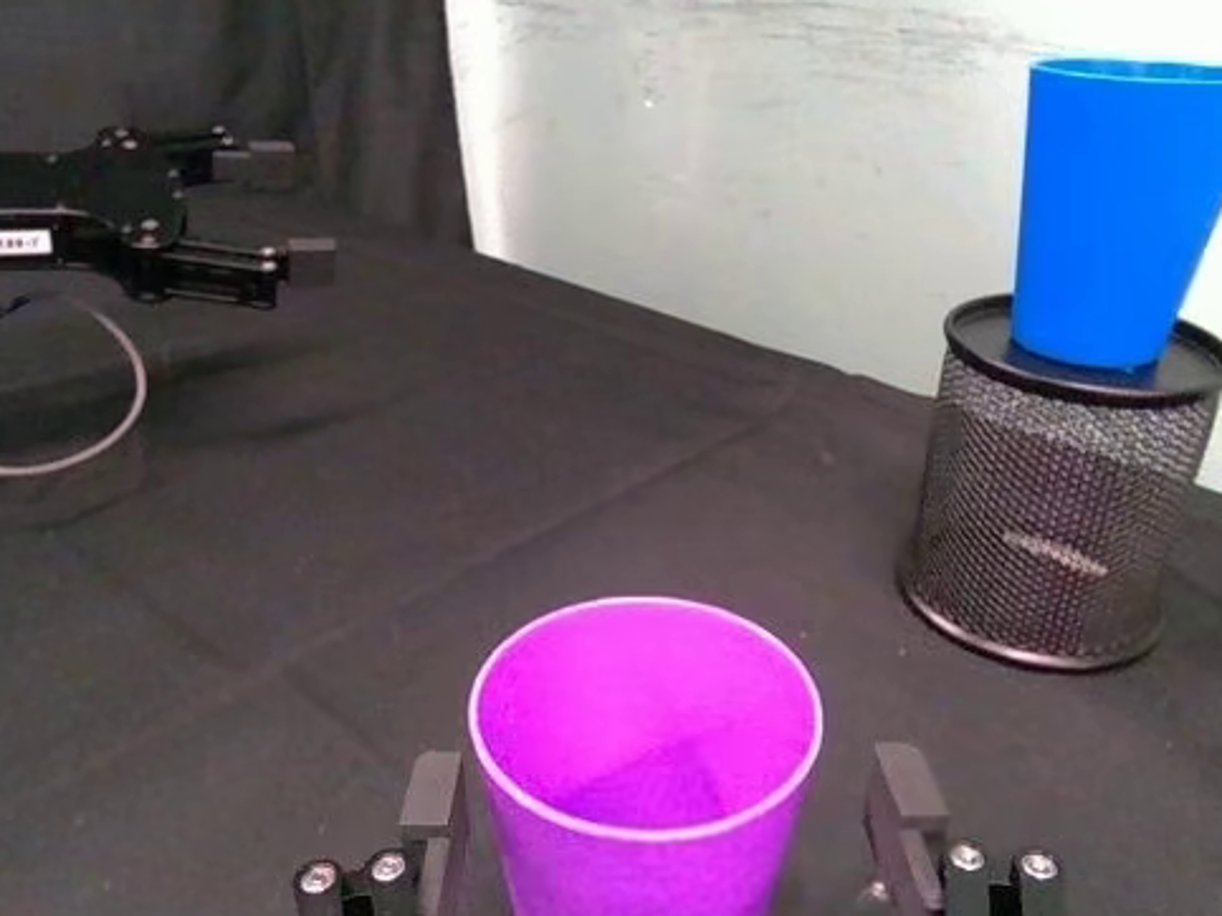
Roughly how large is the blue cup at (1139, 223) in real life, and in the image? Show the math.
Actual size ≈ 9.3 cm
Endpoints: (1128, 368), (1153, 60)
Size in the image = √((1153 - 1128)² + (368 - 60)²) = 309 px
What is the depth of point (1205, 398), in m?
0.278
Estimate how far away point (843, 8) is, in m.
0.773
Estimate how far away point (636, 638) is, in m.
0.205
